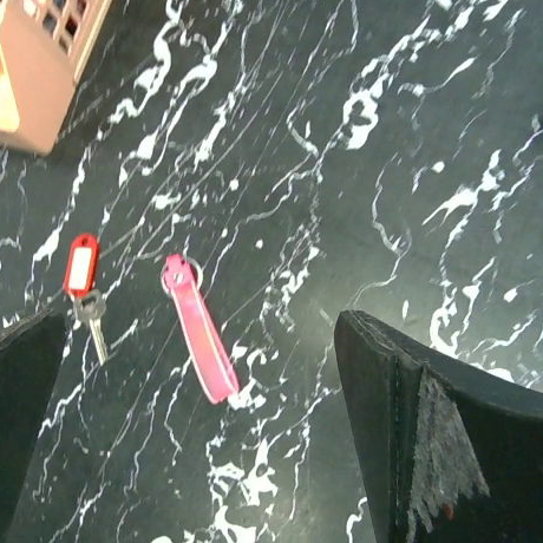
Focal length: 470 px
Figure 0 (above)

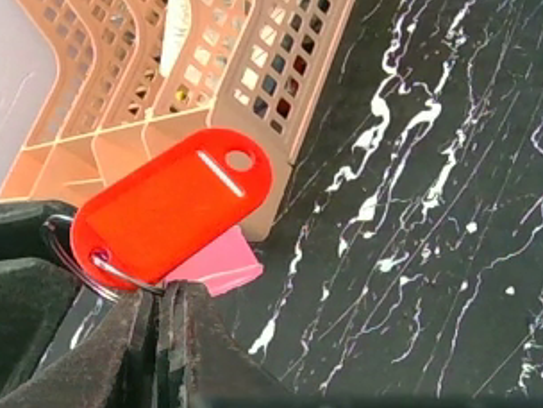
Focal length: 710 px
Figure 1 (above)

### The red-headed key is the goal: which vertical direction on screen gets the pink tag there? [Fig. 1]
up

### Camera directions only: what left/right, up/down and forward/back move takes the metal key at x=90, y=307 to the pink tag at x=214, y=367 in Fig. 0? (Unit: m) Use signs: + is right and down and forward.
0.092, 0.035, -0.041

